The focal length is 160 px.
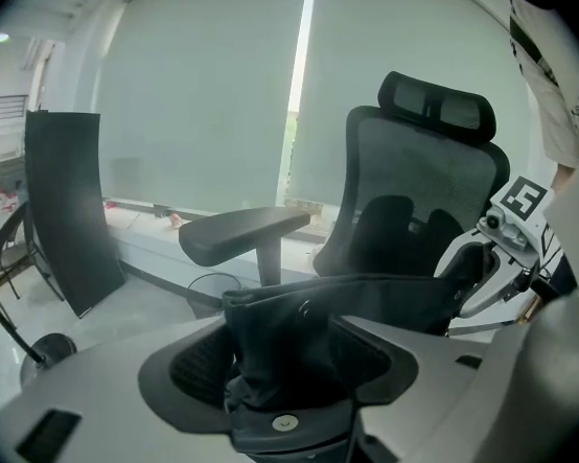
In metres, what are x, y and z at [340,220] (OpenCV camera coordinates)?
(0.145, -0.034, 0.444)

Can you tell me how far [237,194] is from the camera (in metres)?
0.79

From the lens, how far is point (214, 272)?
2.287 feet

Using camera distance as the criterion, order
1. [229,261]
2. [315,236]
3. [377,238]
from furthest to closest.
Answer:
1. [315,236]
2. [229,261]
3. [377,238]

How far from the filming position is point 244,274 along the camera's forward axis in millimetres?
673

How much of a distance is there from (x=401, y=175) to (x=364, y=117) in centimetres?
22.2

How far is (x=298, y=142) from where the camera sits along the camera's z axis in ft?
2.25

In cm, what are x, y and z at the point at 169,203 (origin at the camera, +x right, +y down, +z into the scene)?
(-74.6, -18.6, 83.9)

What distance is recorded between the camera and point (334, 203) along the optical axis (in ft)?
2.51

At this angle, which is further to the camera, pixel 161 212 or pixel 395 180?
pixel 161 212

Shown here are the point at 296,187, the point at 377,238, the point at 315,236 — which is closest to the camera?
the point at 377,238

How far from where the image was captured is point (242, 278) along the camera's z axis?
2.245ft

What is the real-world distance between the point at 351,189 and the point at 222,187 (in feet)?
2.10

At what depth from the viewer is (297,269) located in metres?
0.65

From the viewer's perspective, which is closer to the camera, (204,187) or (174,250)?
(174,250)

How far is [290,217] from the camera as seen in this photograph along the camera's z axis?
0.27m

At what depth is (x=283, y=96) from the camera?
61.2cm

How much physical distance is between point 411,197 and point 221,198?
0.84 meters

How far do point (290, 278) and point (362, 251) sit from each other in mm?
323

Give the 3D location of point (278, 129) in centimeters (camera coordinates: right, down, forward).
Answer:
(-4.6, -47.5, 66.5)

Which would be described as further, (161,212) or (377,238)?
(161,212)

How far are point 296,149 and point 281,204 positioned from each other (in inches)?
10.59

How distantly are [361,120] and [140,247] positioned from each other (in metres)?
1.24
